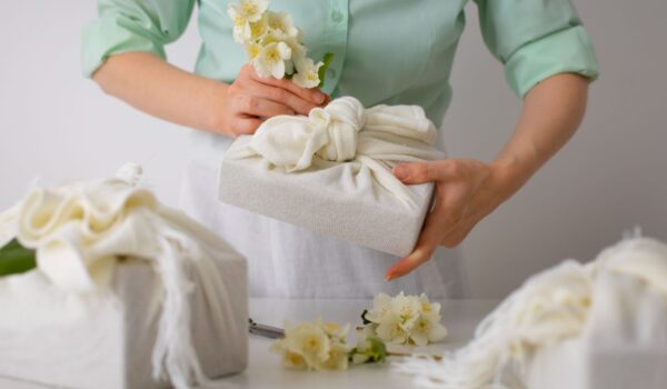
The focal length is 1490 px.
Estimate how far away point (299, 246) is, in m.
2.13
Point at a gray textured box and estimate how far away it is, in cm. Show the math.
Position in the image: (327, 202)
Edges: (220, 176), (420, 225)
Apparent size = √((420 - 220)² + (225 - 176)²) = 206 px
True size ≈ 24.3 cm
Distance = focal length × true size / apparent size = 1490 × 24.3 / 206 = 175.8 cm
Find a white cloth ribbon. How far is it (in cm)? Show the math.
Position in the image: (349, 139)
Edges: (251, 139), (434, 141)
Apparent size = √((434 - 251)² + (141 - 139)²) = 183 px
True size ≈ 21.7 cm
Distance = focal length × true size / apparent size = 1490 × 21.7 / 183 = 176.7 cm
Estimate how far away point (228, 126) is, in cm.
198.4
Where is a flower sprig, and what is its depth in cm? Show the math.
Position in the image: (326, 347)
Edges: (271, 345), (386, 350)
Apparent size = √((386 - 271)² + (350 - 345)²) = 115 px
True size ≈ 11.5 cm
Distance = focal length × true size / apparent size = 1490 × 11.5 / 115 = 149.0 cm
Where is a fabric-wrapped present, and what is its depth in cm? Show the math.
Position in the image: (337, 172)
Edges: (221, 168), (432, 186)
Apparent size = √((432 - 221)² + (186 - 168)²) = 212 px
True size ≈ 25.1 cm
Distance = focal length × true size / apparent size = 1490 × 25.1 / 212 = 176.4 cm
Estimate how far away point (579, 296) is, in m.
1.29
